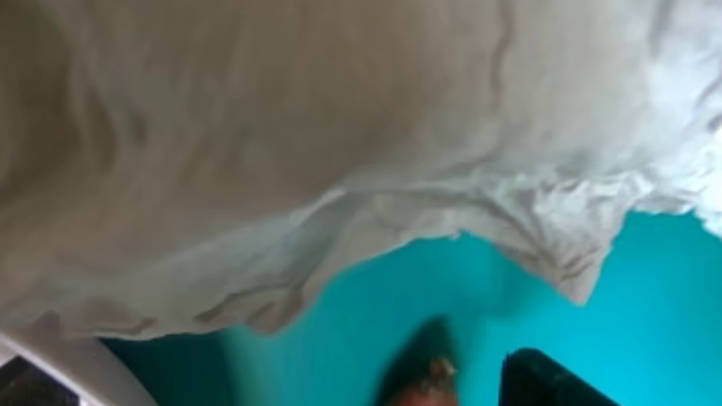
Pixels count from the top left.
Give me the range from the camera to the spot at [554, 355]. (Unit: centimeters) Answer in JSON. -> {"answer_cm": 11.8}
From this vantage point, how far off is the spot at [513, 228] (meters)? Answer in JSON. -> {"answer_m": 0.073}
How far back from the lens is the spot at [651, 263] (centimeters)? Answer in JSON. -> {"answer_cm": 11.1}
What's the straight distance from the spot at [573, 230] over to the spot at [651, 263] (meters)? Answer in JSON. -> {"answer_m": 0.044}
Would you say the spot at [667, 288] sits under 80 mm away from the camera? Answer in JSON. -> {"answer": false}
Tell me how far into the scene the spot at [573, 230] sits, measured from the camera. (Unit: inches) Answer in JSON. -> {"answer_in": 2.9}
